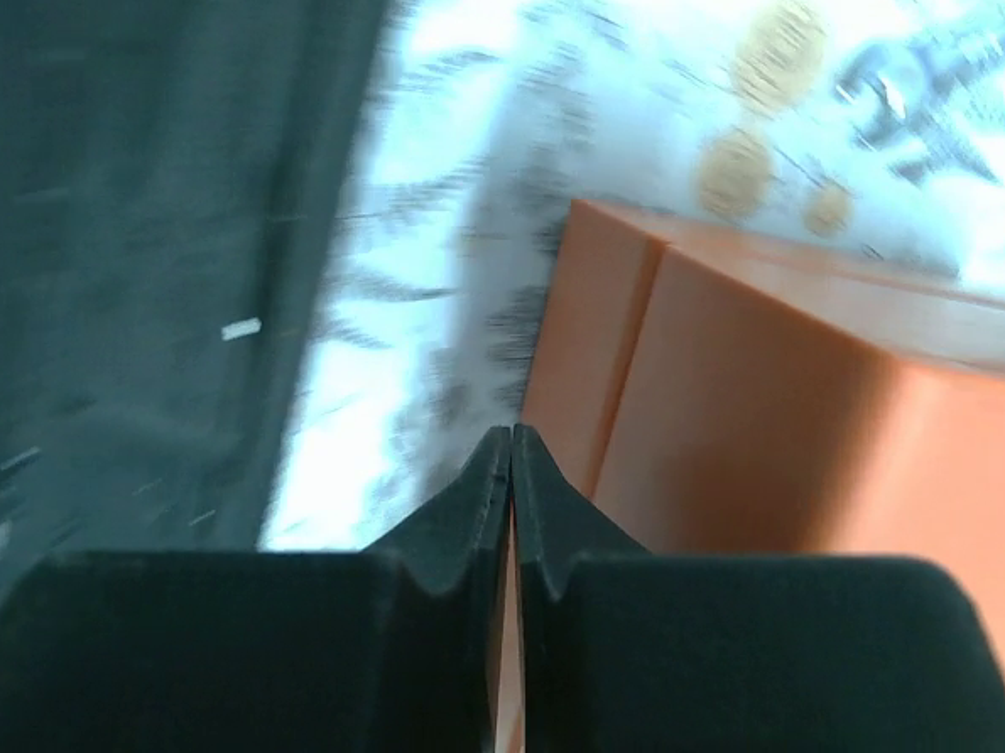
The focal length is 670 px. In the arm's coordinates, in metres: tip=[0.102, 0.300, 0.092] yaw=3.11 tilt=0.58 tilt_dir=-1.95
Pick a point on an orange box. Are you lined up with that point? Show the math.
Orange box: pixel (796, 399)
Spot straight below the gripper: (463, 337)
Offset right in the picture ~ 0.037 m
Offset up in the picture ~ 0.025 m, after correcting for the viewing angle (in raw pixels, the point is below the landing spot)
Picture right, in the arm's axes = (cos(yaw), sin(yaw)) = (cos(3.11), sin(3.11)) = (-1.000, 0.032)
Picture up, in the arm's axes = (-sin(yaw), cos(yaw)) = (-0.032, -1.000)
Move = offset right * picture right + offset up * picture up = 0.037 * (-1.000, 0.032) + 0.025 * (-0.032, -1.000) = (-0.038, -0.024) m
Target = tip + move = (0.102, 0.300) + (-0.038, -0.024) = (0.064, 0.276) m
Length of the move = sqrt((-0.038)**2 + (-0.024)**2) = 0.045 m
Lined up (within 0.02 m)? 0.045 >= 0.02, so no
